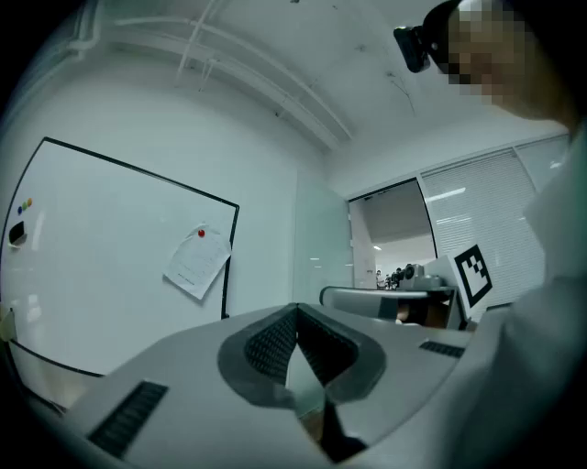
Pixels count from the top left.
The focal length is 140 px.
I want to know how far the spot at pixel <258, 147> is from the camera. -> 52.3 in
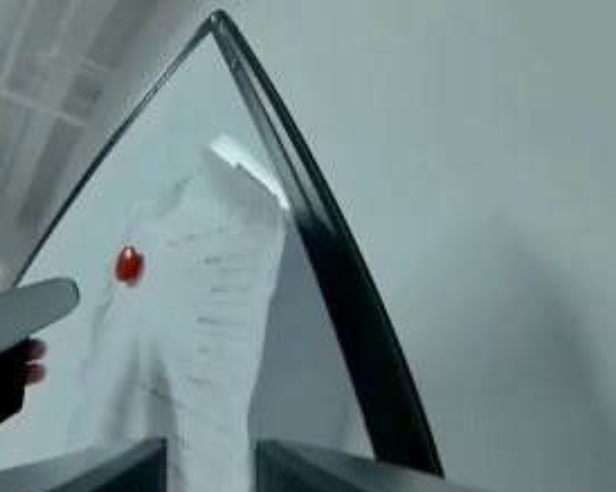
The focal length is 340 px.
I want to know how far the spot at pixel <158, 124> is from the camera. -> 11.0 in
